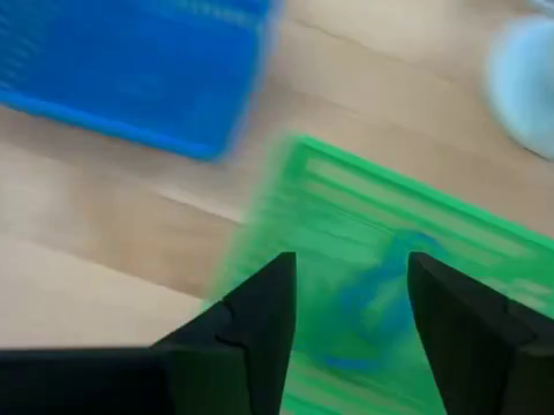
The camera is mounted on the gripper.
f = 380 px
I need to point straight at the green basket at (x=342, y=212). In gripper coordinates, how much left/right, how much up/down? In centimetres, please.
0.2 cm right / 2.8 cm down
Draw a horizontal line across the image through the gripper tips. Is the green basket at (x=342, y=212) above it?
yes
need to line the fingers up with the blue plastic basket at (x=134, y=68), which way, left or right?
left
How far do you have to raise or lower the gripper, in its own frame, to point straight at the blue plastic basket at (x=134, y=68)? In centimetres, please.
5.4 cm up
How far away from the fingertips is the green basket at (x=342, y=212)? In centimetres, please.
11.8 cm
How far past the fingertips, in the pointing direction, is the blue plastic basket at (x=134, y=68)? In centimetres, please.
15.0 cm
